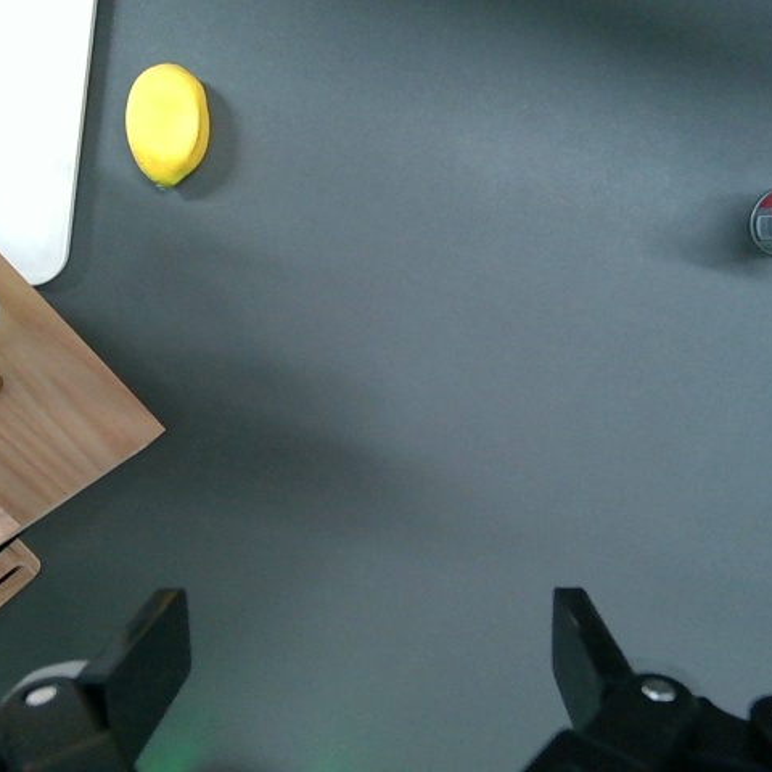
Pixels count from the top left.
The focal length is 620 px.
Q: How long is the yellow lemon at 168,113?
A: approx. 86 mm
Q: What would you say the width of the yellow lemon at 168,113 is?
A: approx. 58 mm
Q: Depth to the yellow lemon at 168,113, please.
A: approx. 444 mm
